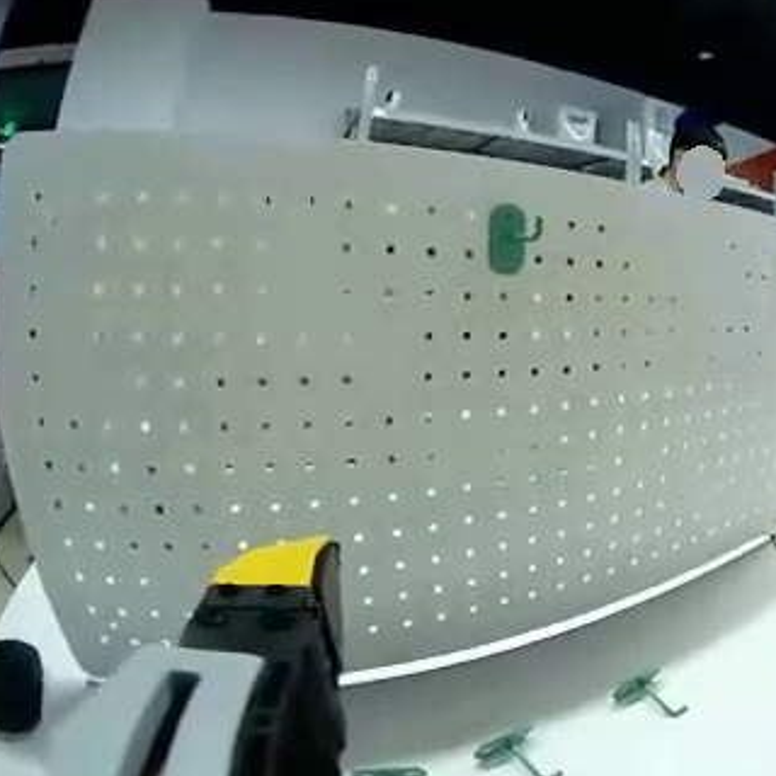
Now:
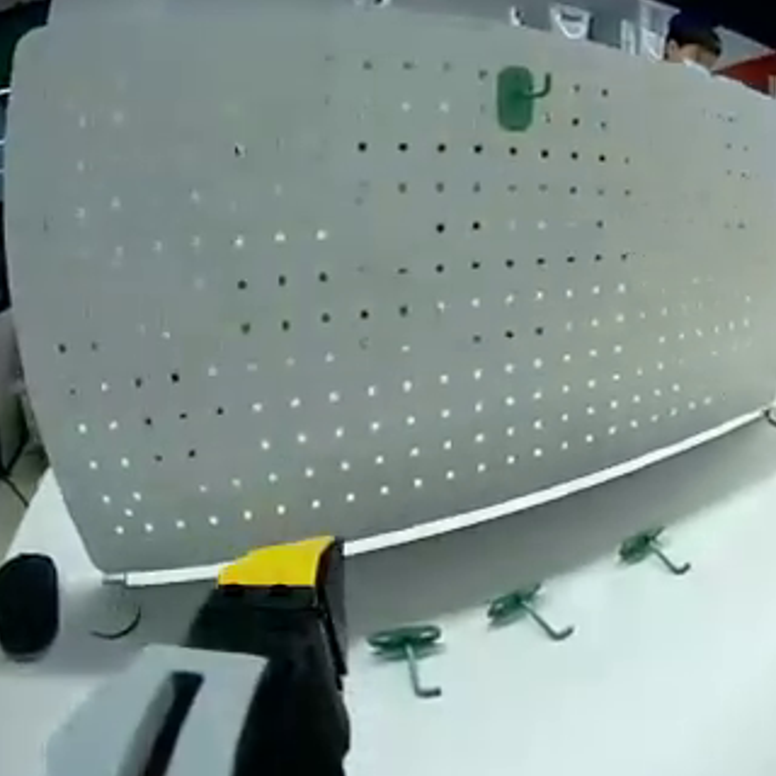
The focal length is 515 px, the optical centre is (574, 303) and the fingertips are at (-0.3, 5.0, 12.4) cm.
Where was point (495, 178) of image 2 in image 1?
[486, 324]
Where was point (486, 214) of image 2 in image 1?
[477, 361]
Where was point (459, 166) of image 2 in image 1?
[450, 312]
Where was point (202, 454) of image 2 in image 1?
[184, 548]
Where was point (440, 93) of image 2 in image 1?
[432, 236]
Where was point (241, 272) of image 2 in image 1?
[221, 375]
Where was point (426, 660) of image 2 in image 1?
out of view
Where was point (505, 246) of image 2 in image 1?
[497, 392]
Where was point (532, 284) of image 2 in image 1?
[525, 430]
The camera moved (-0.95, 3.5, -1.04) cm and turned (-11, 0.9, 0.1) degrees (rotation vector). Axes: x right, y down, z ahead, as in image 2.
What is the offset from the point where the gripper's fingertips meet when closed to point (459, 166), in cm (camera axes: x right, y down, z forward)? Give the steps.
Same point in image 1: (450, 312)
Lens distortion: too large to triangulate
Depth ≈ 31.8 cm
Right of the camera ≈ -7.4 cm
Down from the camera ≈ -8.9 cm
From the fingertips = (right, down, depth) - fingertips = (-7.4, -8.9, 31.8) - (-0.3, 5.0, 12.4) = (-7.1, -13.9, 19.4) cm
Between the fingers? no
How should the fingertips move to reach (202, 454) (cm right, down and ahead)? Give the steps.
Same point in image 1: (184, 548)
Lens distortion: too large to triangulate
Depth ≈ 25.1 cm
Right of the camera ≈ -23.5 cm
Down from the camera ≈ 9.5 cm
From the fingertips = (right, down, depth) - fingertips = (-23.5, 9.5, 25.1) - (-0.3, 5.0, 12.4) = (-23.2, 4.5, 12.7) cm
Between the fingers? no
